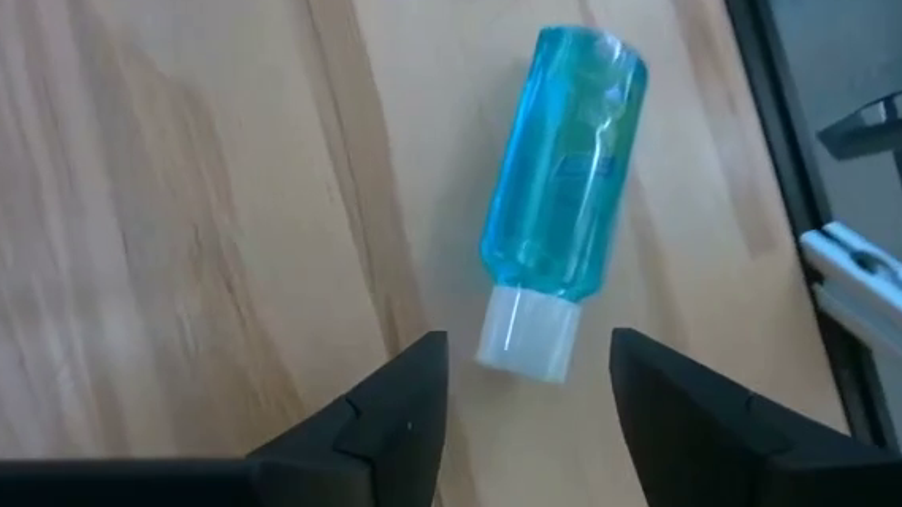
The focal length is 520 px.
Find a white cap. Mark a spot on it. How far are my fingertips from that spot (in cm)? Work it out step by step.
Where the fingertips would meet: at (536, 343), depth ≈ 11.0 cm
White cap: at (528, 330), depth ≈ 12.1 cm
Forward = object depth − fingertip depth = 12.1 − 11.0 = 1.1 cm
Right of the fingertips ≈ -0.1 cm
Down from the fingertips ≈ -0.1 cm
Straight-line distance = √(forward² + right² + down²) = √(1.1² + (-0.1)² + (-0.1)²) = 1.1 cm
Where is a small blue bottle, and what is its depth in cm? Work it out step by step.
Location: (550, 224)
Opposite edges: (513, 371), (599, 30)
Size in pixels = √((599 − 513)² + (371 − 30)²) = 352 px
Actual size ≈ 8.9 cm
Distance from the camera = focal length × actual size / size in pixels = 520 × 8.9 / 352 = 13.1 cm
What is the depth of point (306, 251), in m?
0.120
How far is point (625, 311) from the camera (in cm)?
14.8
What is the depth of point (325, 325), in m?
0.120
